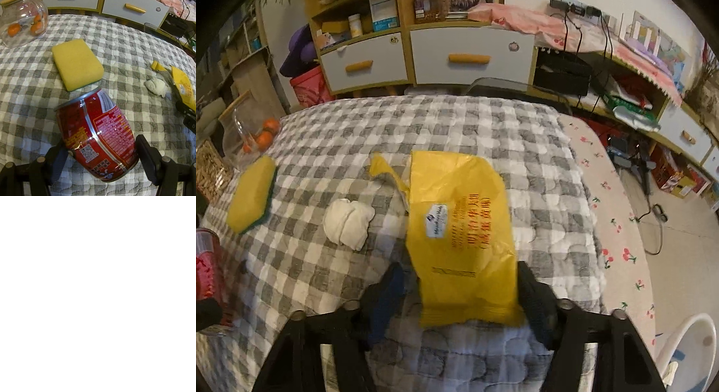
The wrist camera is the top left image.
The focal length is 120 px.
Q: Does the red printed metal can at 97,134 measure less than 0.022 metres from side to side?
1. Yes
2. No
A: 2
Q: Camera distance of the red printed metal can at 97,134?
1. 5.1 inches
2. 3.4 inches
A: 2
